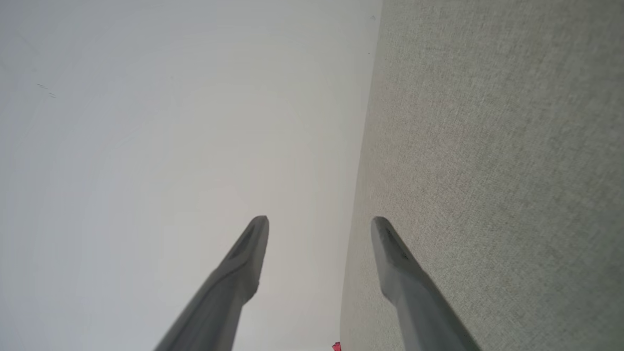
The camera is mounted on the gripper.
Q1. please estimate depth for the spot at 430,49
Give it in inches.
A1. 8.0

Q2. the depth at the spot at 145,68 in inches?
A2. 21.8

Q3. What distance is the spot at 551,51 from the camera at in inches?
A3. 4.4

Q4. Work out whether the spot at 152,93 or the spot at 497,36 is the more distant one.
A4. spot at 152,93

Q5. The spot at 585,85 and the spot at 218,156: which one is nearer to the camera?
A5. spot at 585,85

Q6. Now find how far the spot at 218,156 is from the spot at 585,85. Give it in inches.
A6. 25.2

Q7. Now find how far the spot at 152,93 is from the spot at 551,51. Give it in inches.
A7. 25.7

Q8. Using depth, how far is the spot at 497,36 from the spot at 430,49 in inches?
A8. 2.7

